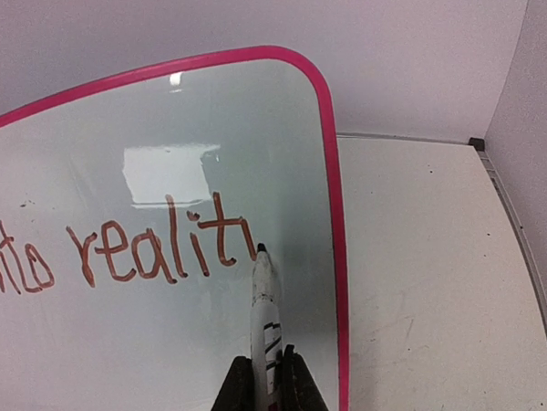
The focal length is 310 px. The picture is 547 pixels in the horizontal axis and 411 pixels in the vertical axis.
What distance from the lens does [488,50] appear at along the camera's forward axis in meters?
0.374

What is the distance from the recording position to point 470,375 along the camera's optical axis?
23.6 centimetres

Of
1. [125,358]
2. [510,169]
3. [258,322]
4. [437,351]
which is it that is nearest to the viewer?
[258,322]

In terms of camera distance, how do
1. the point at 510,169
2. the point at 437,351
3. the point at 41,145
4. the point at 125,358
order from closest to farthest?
the point at 41,145 < the point at 125,358 < the point at 437,351 < the point at 510,169

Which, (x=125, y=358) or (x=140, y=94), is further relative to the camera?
(x=125, y=358)

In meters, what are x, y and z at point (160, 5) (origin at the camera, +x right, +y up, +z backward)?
(-0.169, 0.304, -0.393)

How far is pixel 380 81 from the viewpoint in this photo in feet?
1.492

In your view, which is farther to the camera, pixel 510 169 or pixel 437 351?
pixel 510 169

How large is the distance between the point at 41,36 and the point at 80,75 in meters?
0.120

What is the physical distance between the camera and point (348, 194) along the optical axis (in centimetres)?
41.0

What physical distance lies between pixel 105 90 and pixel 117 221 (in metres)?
0.060

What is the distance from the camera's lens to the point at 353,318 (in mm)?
295

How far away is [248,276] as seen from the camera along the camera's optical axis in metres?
0.142

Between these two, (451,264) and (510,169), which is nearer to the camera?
(451,264)

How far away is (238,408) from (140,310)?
96 mm

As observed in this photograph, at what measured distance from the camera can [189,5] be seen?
0.391 meters

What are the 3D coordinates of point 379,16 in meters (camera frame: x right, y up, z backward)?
(0.152, 0.268, -0.377)

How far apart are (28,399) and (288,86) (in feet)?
0.879

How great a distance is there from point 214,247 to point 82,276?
0.072m

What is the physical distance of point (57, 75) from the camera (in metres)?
0.486

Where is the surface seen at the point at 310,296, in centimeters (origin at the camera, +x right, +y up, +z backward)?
(1.8, -4.4, -14.6)

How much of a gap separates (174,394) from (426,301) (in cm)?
26.3

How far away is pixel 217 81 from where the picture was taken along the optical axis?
0.409ft
